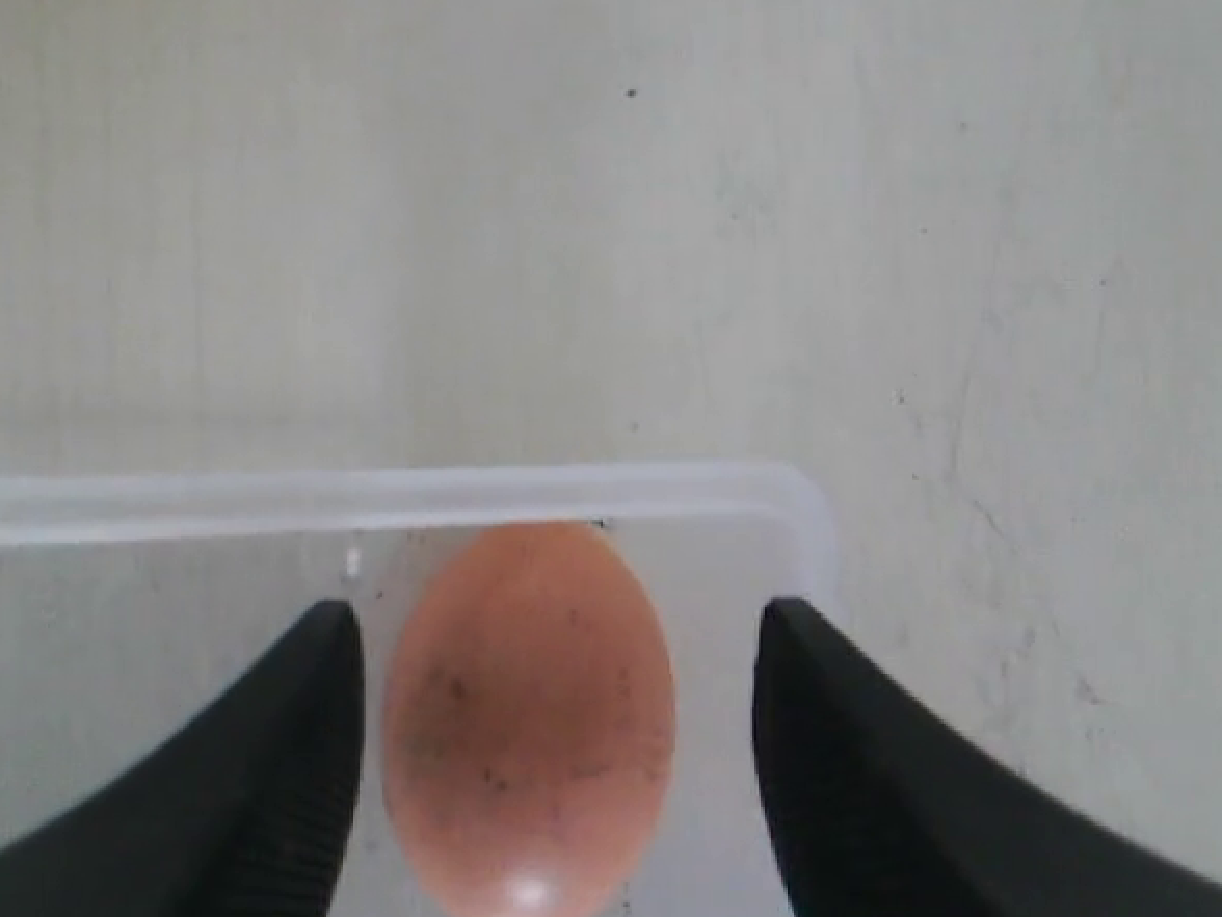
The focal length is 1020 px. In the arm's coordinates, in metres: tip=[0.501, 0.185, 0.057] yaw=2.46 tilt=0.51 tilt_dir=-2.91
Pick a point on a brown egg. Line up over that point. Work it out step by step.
Brown egg: at (530, 710)
Going straight down, the gripper lands at: (539, 647)
Gap right in the image ≈ -0.002 m
Gap up in the image ≈ -0.008 m
Image right, in the arm's axes = (cos(yaw), sin(yaw)) = (cos(2.46), sin(2.46)) = (-0.777, 0.630)
Image up, in the arm's axes = (-sin(yaw), cos(yaw)) = (-0.630, -0.777)
Move = gap right × image right + gap up × image up = -0.002 × (-0.777, 0.630) + (-0.008) × (-0.630, -0.777) = (0.007, 0.005) m
Target = tip + move = (0.501, 0.185) + (0.007, 0.005) = (0.508, 0.190) m
Length of the move = √(0.007² + 0.005²) = 0.009 m
Lined up already (within 0.02 m)? 0.009 < 0.02, so yes
